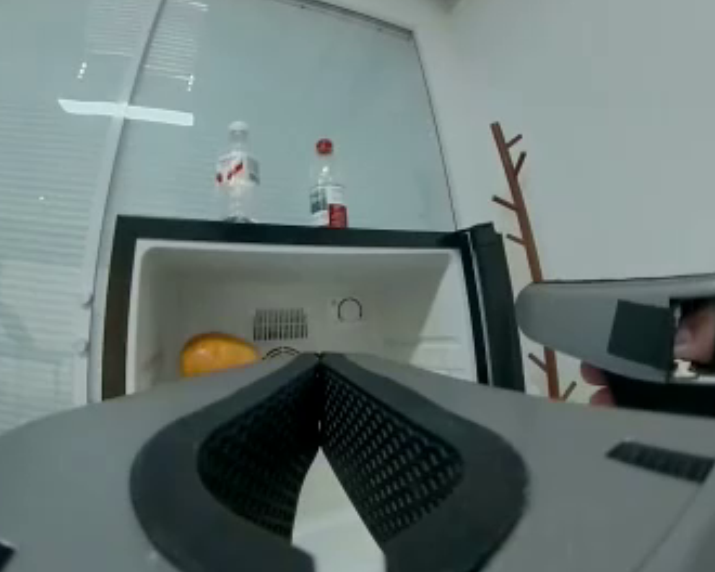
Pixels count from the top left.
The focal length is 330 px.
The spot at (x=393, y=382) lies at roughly 10.0 centimeters from the camera.
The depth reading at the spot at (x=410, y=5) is 118.2 centimeters.
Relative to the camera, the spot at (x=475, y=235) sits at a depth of 39.7 centimeters.
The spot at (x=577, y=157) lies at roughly 92.7 centimeters from the camera.
